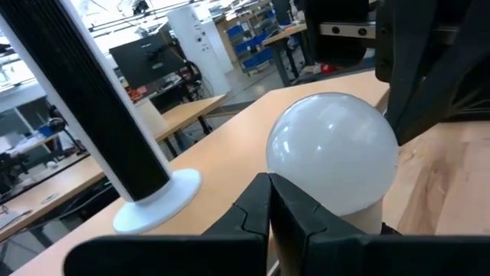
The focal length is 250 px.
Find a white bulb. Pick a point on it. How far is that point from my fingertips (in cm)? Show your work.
Where the fingertips would meet: at (270, 183), depth: about 11.0 cm
White bulb: at (332, 146), depth: about 10.3 cm
Ahead = object depth - fingertip depth = 10.3 - 11.0 = -0.7 cm
Right of the fingertips: about 2.6 cm
Down from the fingertips: about -1.7 cm
Straight-line distance = sqrt(ahead^2 + right^2 + down^2) = sqrt((-0.7)^2 + 2.6^2 + (-1.7)^2) = 3.2 cm
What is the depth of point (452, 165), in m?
0.432
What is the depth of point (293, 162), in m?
0.107
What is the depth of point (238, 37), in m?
5.564
